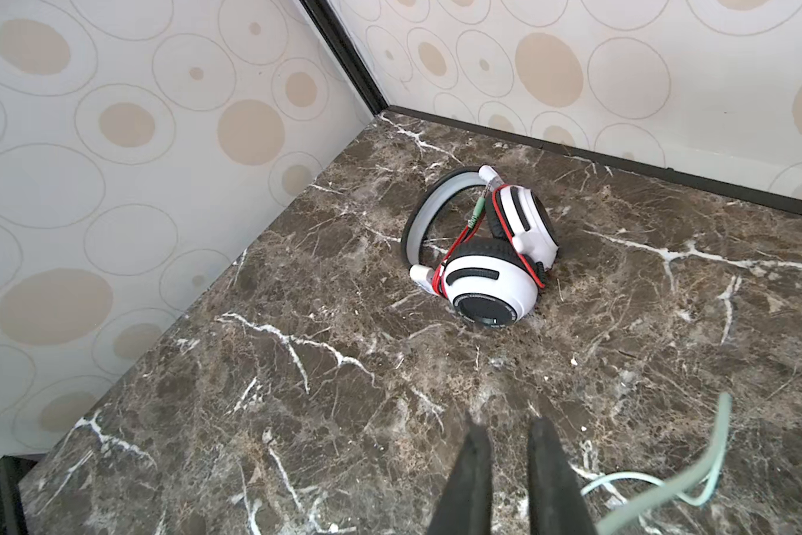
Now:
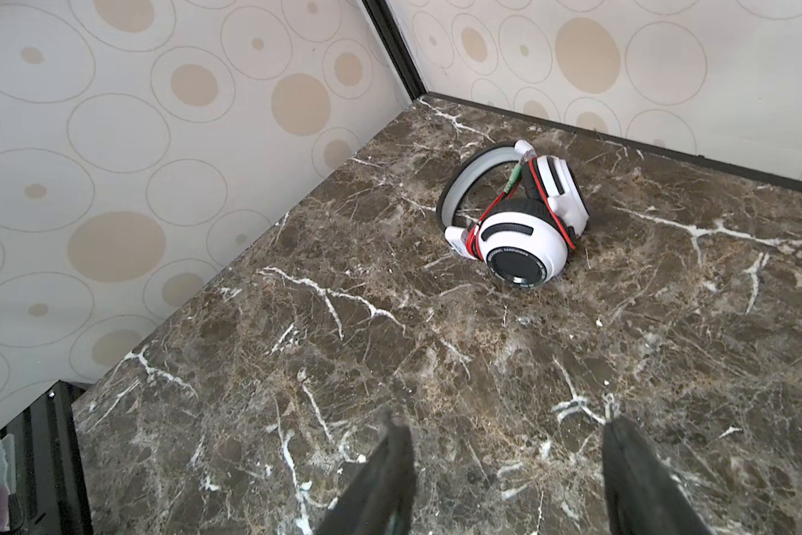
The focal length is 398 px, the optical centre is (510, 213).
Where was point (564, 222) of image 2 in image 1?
[531, 259]
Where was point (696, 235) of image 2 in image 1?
[668, 259]
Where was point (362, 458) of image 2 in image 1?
[334, 528]
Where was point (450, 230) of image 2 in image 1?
[416, 269]
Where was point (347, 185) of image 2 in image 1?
[308, 215]
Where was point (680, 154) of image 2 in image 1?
[649, 167]
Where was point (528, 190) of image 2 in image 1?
[493, 227]
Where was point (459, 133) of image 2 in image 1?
[422, 152]
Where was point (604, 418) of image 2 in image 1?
[583, 468]
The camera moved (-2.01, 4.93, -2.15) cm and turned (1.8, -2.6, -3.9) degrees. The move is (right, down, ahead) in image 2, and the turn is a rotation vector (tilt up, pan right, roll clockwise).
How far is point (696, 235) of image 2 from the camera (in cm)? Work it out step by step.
Match in image 1: (668, 259)
Lens distortion: small
Without the rotation = (668, 259) rotated by (-1.8, 2.6, 3.9) degrees = (686, 284)
Parallax in y = 284 - 235 = 49 px
Pixels from centre = 284 - 213 = 71 px
Depth = (focal length · move down - pixels from centre · move ahead) / parallax = (398 · 4.93 - 71 · (-2.15)) / 49 = (1962.14 - (-152.65)) / 49 = 2114.79 / 49 = 43.2 cm
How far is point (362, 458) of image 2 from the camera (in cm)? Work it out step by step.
Match in image 1: (334, 528)
Lens distortion: small, but non-square pixels can throw off triangulation
Estimated depth ≈ 38.7 cm
